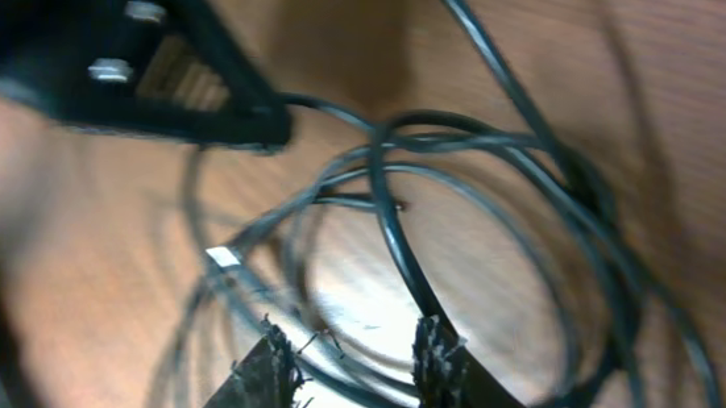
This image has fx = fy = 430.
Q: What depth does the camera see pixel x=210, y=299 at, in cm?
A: 23.9cm
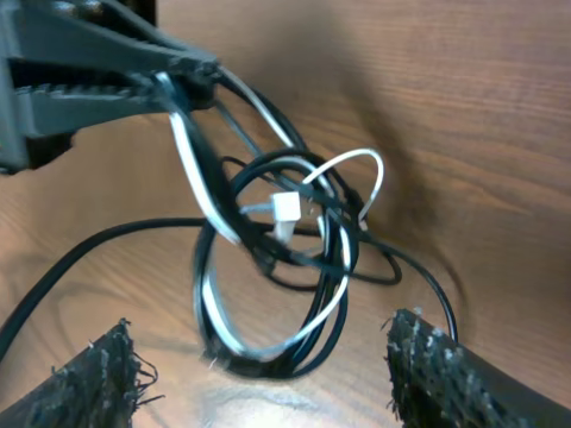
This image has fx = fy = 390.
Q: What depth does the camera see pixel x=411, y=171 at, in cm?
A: 31.3cm
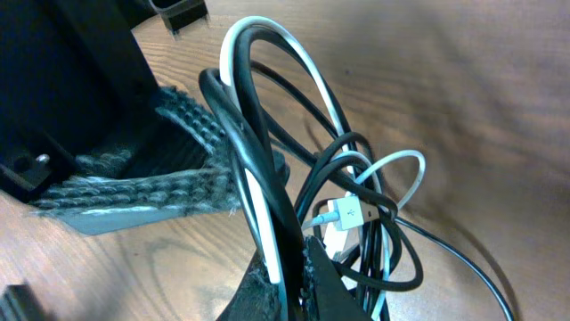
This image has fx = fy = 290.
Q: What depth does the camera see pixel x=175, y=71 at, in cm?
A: 47.1cm
